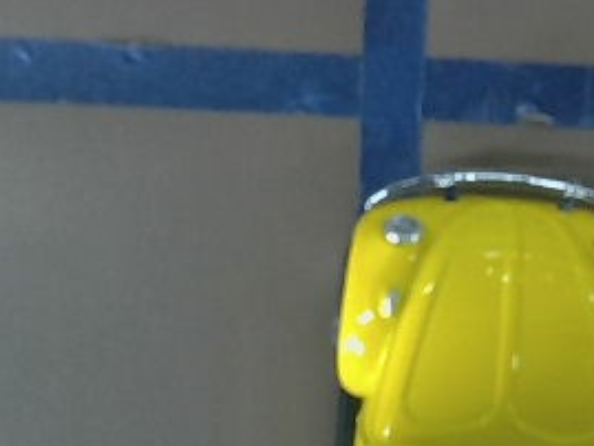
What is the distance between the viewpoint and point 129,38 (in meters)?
0.165

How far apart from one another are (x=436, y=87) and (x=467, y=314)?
0.043 metres

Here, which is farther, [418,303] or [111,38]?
[111,38]

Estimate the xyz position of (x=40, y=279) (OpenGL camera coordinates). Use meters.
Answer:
(-0.042, -0.009, -0.173)

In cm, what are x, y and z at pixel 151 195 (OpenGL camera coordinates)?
(-2.4, 0.4, -16.9)

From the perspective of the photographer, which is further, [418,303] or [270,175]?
[270,175]

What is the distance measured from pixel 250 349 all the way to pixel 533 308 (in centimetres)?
5.6

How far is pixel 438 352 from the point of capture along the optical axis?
5.30 inches

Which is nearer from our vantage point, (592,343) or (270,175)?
(592,343)

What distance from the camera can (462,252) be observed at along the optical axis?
0.451 ft

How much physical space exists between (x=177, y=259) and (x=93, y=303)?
16 mm

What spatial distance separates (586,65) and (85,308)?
9.1 centimetres

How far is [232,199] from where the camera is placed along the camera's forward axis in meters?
0.168

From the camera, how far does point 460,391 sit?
0.133m

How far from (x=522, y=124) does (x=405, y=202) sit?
0.028m

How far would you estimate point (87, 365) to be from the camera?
0.175 meters

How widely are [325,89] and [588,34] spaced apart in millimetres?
43

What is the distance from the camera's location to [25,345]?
6.92 inches

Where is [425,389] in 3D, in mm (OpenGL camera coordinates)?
(17, -22, -134)

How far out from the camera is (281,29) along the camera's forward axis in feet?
0.533

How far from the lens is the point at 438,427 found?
0.435 ft
